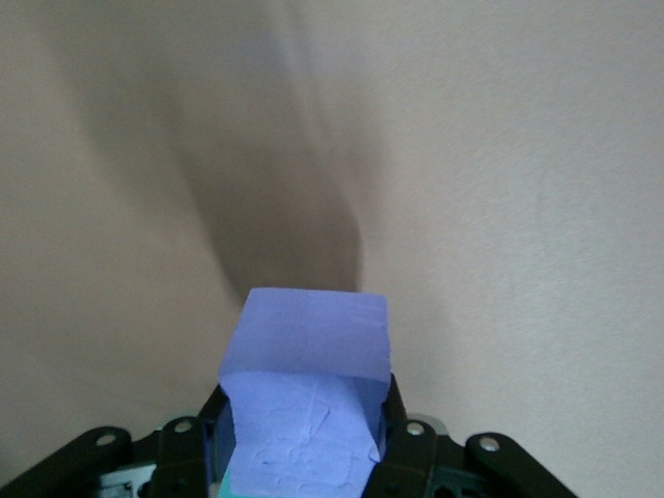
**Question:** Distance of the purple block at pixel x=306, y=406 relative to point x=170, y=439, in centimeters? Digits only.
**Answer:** 4.4

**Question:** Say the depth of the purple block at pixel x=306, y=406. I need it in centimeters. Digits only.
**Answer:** 13.5

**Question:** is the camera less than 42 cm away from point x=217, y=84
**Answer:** yes

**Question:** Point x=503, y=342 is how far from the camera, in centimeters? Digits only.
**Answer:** 21.5

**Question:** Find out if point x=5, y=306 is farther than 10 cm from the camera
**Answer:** yes

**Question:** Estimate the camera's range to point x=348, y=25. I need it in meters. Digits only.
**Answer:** 0.168

